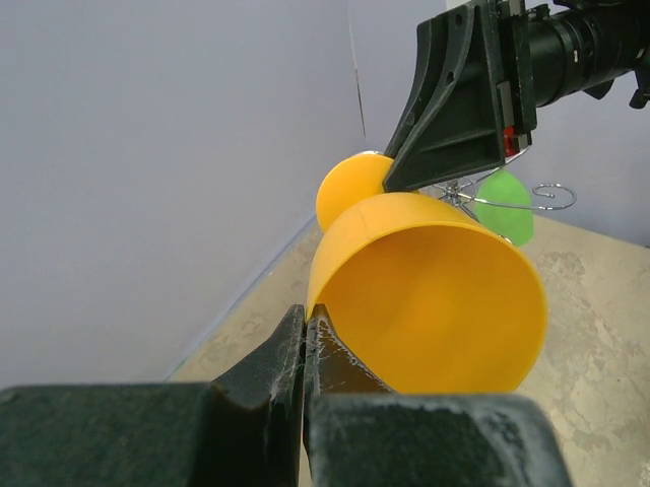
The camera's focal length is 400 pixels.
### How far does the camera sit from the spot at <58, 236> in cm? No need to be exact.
52 centimeters

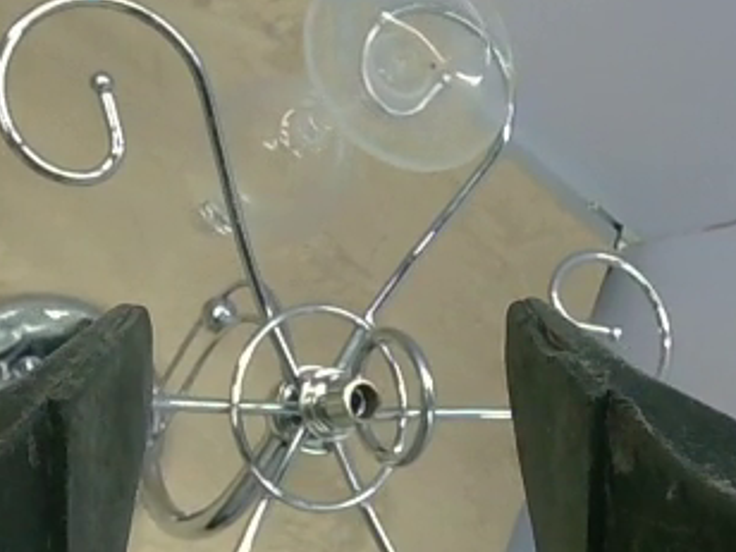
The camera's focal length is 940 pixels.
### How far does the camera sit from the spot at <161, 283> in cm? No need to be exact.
58 centimeters

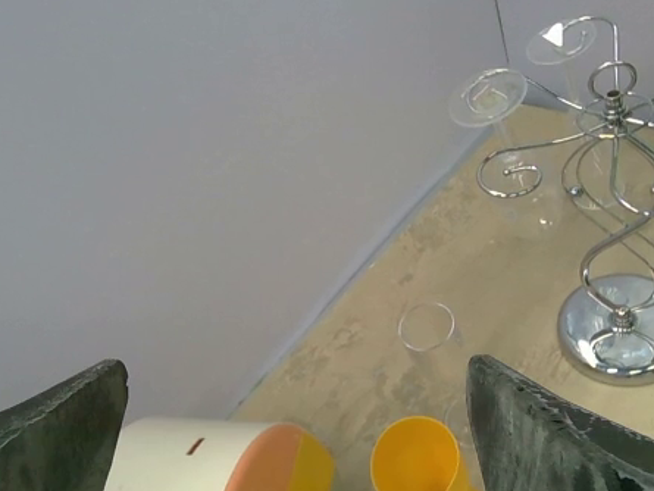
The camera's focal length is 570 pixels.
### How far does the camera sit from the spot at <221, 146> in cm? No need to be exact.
70 centimeters

